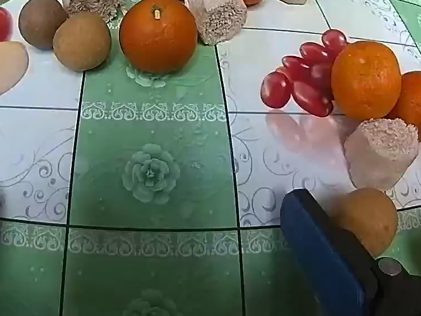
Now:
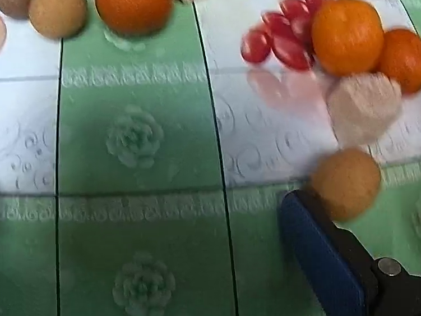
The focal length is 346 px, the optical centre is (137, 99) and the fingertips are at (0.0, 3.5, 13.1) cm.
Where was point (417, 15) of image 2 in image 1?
out of view
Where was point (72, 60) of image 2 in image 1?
[92, 94]
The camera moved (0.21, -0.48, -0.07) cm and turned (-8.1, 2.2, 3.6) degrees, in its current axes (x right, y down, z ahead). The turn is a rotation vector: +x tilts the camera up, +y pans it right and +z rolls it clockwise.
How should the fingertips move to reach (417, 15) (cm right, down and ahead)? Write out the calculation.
Same point in image 1: out of view, so can't triangulate
Depth by eye ~ 15.6 cm
Right of the camera ~ 17.2 cm
Down from the camera ~ -5.1 cm
Offset = (right, down, depth) - fingertips = (17.2, -5.1, 15.6) - (0.0, 3.5, 13.1) = (17.2, -8.6, 2.5) cm
Would the fingertips close on that exact spot? no
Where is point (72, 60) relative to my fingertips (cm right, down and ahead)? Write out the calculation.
Same point in image 1: (92, 94)
Lens distortion: small
With the camera's turn undone = (92, 94) rotated by (8.1, -2.2, -3.6) degrees = (76, 48)
Parallax in y = 48 - 60 = -12 px
Pixels from centre = 48 - 99 = -51 px
Depth = (focal length * move down - pixels from centre * move ahead) / parallax = (346 * (-0.48) - (-51) * (-0.07)) / (-12) = (-166.08 - 3.57) / (-12) = -169.65 / (-12) = 14.1 cm
Right of the camera = (x - centre x) * depth / focal length = (72 - 137) * 14.1 / 346 = -2.6 cm
Down from the camera = (y - centre y) * depth / focal length = (60 - 99) * 14.1 / 346 = -1.6 cm
Offset = (right, down, depth) - fingertips = (-2.6, -1.6, 14.1) - (0.0, 3.5, 13.1) = (-2.6, -5.1, 1.0) cm
Would the fingertips close on that exact spot? no
